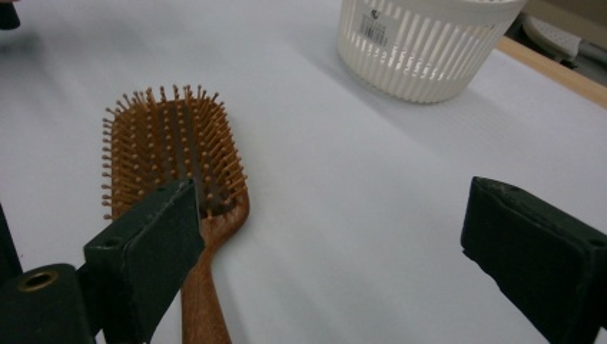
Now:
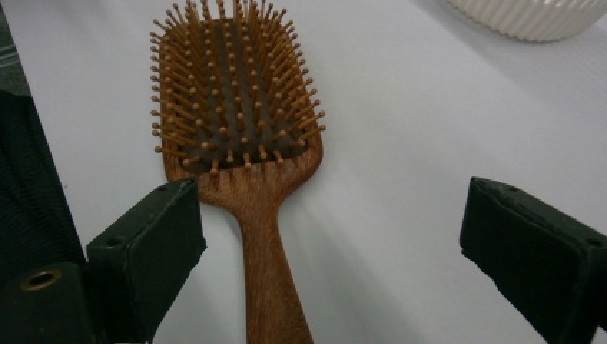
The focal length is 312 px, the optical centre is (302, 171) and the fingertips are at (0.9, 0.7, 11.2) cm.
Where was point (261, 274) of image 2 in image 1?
[194, 313]
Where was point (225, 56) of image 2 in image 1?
[164, 136]
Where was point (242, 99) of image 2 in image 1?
[178, 171]
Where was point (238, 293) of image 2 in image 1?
[178, 333]
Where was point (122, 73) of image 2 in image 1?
[75, 155]
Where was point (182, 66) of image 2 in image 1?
[129, 146]
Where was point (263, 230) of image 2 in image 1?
[197, 276]
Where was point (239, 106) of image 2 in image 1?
[176, 177]
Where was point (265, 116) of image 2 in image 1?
[199, 182]
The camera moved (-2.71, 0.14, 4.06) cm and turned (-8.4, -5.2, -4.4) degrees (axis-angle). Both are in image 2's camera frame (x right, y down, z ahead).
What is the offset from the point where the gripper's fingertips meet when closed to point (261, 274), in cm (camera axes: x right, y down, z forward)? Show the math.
In image 1: (194, 313)
Lens distortion: small
Corrected for the turn = (194, 313) rotated by (8.4, 5.2, 4.4) degrees = (221, 251)
Shift in x = 221 - 261 = -40 px
Pixels from centre = 221 - 302 = -81 px
Depth = (focal length * move right - pixels from centre * move ahead) / shift = (312 * (-2.71) - (-81) * 4.06) / (-40) = (-845.52 - (-328.86)) / (-40) = -516.66 / (-40) = 12.9 cm
Right of the camera = (x - centre x) * depth / focal length = (261 - 302) * 12.9 / 312 = -1.7 cm
Down from the camera = (y - centre y) * depth / focal length = (274 - 171) * 12.9 / 312 = 4.3 cm
Offset = (right, down, depth) - fingertips = (-1.7, 4.3, 12.9) - (0.9, 0.7, 11.2) = (-2.6, 3.6, 1.7) cm
Would the fingertips close on that exact spot? no
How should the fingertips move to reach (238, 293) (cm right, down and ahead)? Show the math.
In image 1: (178, 333)
Lens distortion: small
Corrected for the turn = (178, 333) rotated by (8.4, 5.2, 4.4) degrees = (207, 267)
Shift in x = 207 - 238 = -31 px
Pixels from centre = 207 - 302 = -95 px
Depth = (focal length * move right - pixels from centre * move ahead) / shift = (312 * (-2.71) - (-95) * 4.06) / (-31) = (-845.52 - (-385.7)) / (-31) = -459.82 / (-31) = 14.8 cm
Right of the camera = (x - centre x) * depth / focal length = (238 - 302) * 14.8 / 312 = -3.0 cm
Down from the camera = (y - centre y) * depth / focal length = (293 - 171) * 14.8 / 312 = 5.8 cm
Offset = (right, down, depth) - fingertips = (-3.0, 5.8, 14.8) - (0.9, 0.7, 11.2) = (-3.9, 5.1, 3.6) cm
Would the fingertips close on that exact spot? no
